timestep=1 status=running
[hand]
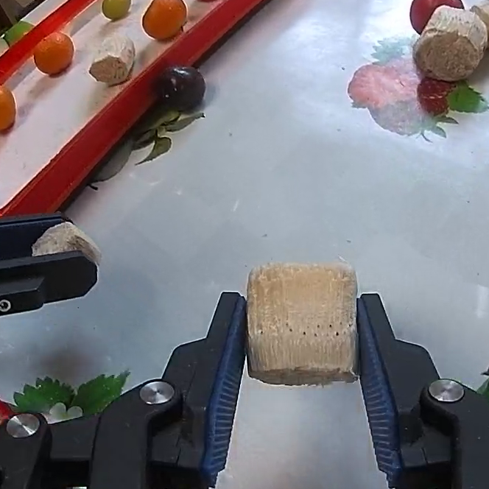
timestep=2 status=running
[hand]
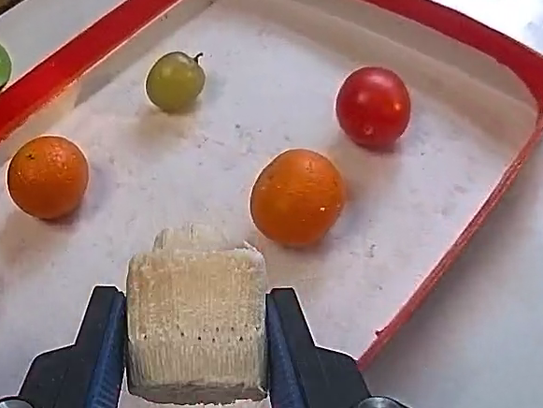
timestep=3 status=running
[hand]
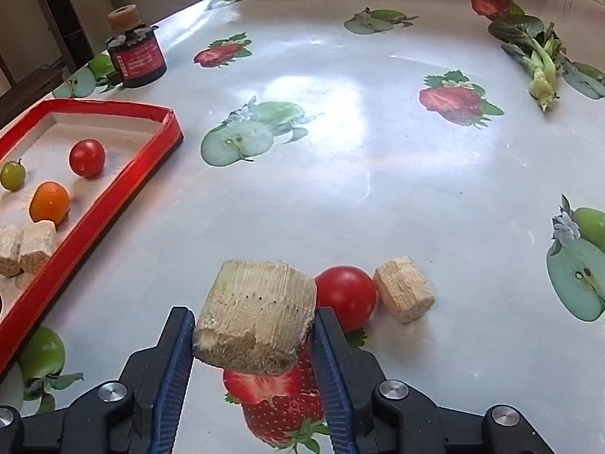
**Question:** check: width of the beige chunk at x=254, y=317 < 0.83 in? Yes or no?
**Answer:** no

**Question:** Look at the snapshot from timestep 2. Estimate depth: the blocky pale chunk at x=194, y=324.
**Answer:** approx. 4.2 in

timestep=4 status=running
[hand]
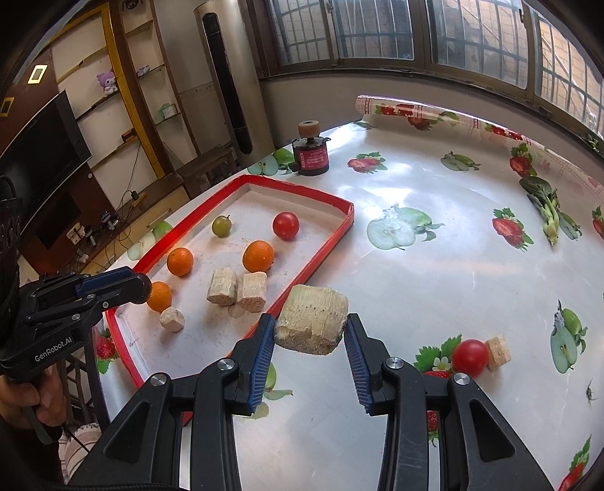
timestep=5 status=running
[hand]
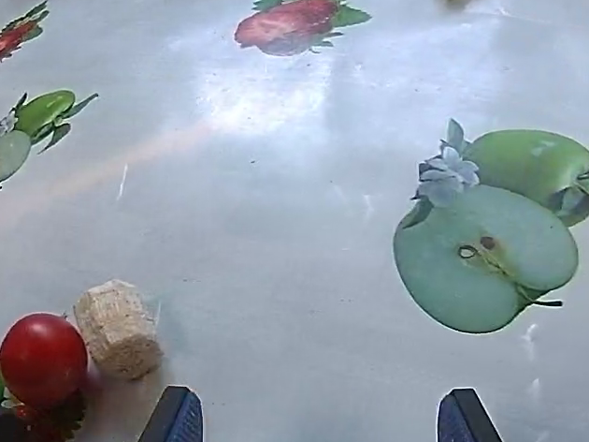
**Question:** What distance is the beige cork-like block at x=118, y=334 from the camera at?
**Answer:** approx. 6.6 in

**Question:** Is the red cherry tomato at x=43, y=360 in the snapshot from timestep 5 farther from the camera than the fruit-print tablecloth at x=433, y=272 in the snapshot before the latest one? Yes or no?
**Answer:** no

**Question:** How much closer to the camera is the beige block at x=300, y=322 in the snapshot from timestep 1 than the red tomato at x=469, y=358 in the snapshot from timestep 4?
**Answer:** 1.0 in

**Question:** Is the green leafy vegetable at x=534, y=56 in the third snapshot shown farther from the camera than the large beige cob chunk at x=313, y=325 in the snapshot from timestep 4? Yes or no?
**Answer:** yes

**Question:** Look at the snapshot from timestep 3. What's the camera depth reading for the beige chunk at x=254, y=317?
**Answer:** approx. 4.2 in

